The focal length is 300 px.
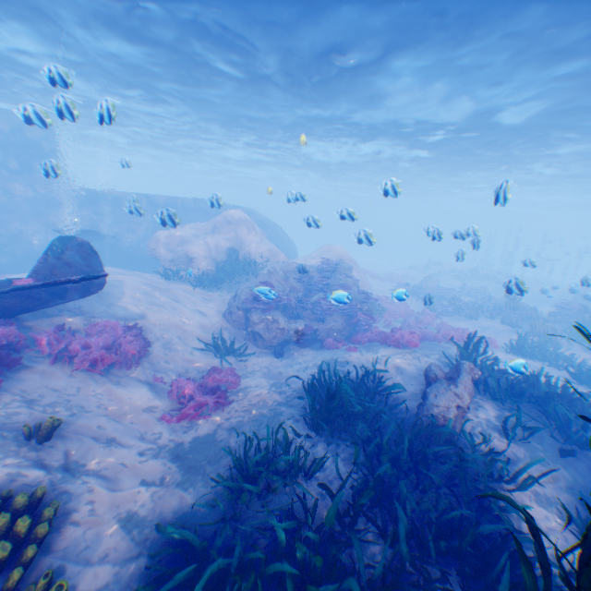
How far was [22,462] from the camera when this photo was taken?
4906 millimetres

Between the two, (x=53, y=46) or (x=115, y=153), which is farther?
(x=115, y=153)

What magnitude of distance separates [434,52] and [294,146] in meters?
18.4

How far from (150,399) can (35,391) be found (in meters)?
2.50

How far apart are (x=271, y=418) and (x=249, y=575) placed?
3829mm

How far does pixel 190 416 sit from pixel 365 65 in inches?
635

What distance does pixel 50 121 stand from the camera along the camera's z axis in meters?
7.41

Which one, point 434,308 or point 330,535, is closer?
point 330,535

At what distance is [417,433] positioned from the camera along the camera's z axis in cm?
643

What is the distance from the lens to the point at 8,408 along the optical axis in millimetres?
5648

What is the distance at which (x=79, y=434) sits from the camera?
597 centimetres

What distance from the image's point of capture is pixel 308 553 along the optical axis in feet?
13.9

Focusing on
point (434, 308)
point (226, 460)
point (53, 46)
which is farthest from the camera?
point (434, 308)

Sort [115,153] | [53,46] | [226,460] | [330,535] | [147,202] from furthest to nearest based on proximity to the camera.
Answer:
1. [115,153]
2. [147,202]
3. [53,46]
4. [226,460]
5. [330,535]

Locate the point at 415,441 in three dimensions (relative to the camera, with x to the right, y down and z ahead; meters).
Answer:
(2.67, 3.26, 6.59)

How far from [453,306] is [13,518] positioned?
2381cm

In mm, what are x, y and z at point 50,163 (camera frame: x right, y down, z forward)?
(-6683, -3587, 8055)

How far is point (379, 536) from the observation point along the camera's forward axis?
4852 mm

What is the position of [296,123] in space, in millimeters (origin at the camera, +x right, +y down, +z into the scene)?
(105, -13004, 22312)

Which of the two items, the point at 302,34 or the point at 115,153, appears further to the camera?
the point at 115,153

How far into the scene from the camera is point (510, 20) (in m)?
10.1

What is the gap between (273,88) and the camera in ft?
55.3

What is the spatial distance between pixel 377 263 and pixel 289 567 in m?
50.9
